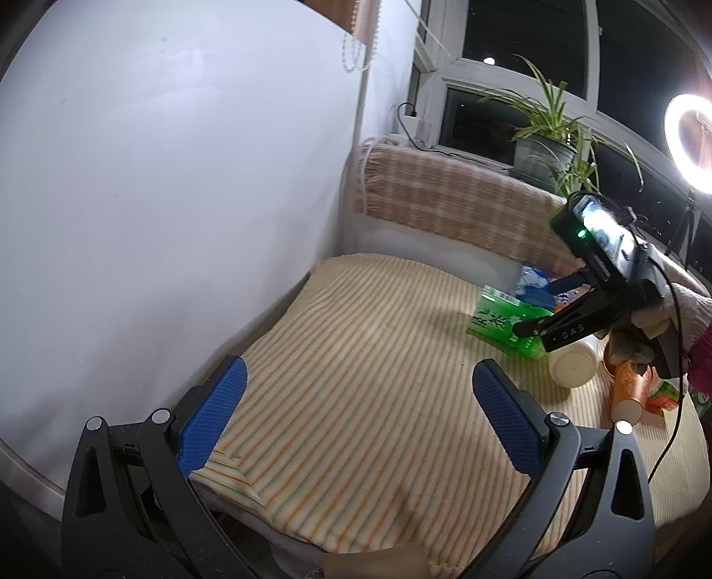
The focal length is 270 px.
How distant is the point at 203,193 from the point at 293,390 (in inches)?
7.91

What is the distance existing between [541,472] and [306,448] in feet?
0.607

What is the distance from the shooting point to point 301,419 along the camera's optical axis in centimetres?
20.7

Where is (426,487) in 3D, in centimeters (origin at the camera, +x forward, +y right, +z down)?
(16.6, 5.5, 16.0)

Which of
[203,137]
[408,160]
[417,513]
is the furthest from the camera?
[408,160]

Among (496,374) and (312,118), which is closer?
(496,374)

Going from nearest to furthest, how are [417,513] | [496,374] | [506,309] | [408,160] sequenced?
[496,374]
[417,513]
[506,309]
[408,160]

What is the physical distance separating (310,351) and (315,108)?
0.315 metres

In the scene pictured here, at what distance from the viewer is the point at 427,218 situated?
1.541ft

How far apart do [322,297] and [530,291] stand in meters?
0.339

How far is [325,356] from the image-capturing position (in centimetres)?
27.4

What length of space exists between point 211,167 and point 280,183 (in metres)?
0.115

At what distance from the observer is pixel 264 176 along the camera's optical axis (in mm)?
288

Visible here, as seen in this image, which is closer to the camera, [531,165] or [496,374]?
[496,374]

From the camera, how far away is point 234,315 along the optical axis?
0.315m

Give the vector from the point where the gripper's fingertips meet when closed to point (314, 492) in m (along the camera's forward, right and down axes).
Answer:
(0.023, -0.030, 0.117)

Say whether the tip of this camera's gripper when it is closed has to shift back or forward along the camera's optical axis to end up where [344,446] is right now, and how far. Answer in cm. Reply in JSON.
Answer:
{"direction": "forward", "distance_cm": 6.2}

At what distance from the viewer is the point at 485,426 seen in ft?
0.718

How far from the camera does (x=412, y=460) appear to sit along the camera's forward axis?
18.7 cm

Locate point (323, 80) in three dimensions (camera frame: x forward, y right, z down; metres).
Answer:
(0.309, -0.047, -0.283)

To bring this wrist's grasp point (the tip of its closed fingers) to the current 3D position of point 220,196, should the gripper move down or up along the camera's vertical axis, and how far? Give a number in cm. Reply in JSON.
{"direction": "up", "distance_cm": 11.9}

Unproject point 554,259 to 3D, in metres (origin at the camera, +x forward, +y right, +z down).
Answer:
(0.403, 0.358, -0.041)

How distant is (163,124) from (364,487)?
1.042 ft

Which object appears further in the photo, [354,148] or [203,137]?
[354,148]

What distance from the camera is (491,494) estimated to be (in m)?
0.156

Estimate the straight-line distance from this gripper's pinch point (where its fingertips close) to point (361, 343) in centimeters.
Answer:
17.2

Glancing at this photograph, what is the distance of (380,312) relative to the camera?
0.353 m
